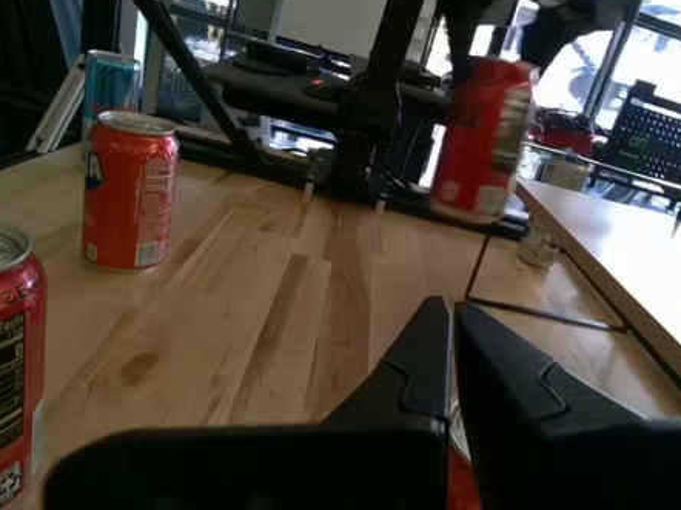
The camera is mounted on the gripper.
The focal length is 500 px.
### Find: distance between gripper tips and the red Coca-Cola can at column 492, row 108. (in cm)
roughly 28.8 centimetres

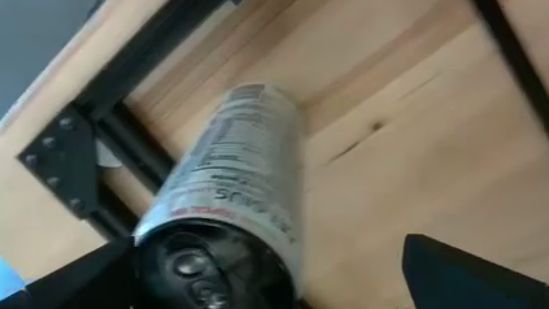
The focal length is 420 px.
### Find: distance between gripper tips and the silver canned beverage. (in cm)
roughly 1.6 centimetres

